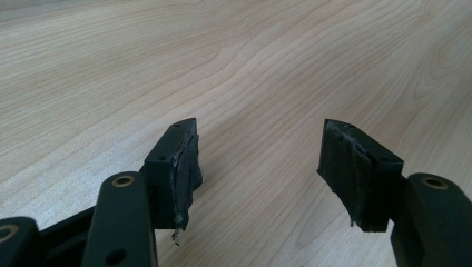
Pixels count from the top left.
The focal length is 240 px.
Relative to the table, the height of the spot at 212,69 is 0.000 m.
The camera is 0.133 m above the table.
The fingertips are 0.036 m off the table.
